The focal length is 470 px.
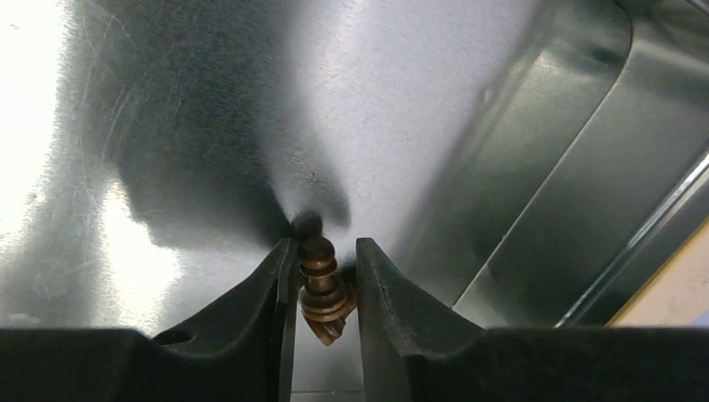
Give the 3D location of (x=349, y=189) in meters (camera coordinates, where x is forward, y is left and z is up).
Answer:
(0.148, 0.002, 0.004)

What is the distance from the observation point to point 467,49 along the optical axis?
0.438ft

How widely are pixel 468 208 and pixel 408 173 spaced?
0.106 feet

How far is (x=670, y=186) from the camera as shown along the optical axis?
5.41 inches

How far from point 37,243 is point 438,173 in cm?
12.0

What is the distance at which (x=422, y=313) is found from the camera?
0.085 meters

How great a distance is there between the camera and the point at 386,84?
5.15 inches

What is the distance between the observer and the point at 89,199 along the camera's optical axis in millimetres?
118

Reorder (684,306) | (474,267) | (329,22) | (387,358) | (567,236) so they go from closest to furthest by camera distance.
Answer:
(387,358) → (329,22) → (567,236) → (474,267) → (684,306)

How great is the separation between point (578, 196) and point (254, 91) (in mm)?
114

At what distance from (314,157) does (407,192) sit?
0.037 meters

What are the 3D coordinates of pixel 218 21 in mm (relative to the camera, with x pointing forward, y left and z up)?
(105, 31, 41)

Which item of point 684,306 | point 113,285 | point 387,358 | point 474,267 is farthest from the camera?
point 684,306

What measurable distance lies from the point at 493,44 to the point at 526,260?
0.266 ft

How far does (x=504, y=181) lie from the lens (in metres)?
0.169

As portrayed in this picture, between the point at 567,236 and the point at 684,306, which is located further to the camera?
the point at 684,306

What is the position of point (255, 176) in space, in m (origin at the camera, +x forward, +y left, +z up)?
(0.133, 0.029, 0.007)

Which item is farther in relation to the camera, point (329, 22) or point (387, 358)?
point (329, 22)

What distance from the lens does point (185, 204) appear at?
130mm

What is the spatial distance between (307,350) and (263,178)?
3.31 inches

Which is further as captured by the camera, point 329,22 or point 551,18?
point 551,18

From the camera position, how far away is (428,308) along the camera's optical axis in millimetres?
88

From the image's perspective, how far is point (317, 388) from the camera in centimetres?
20.4
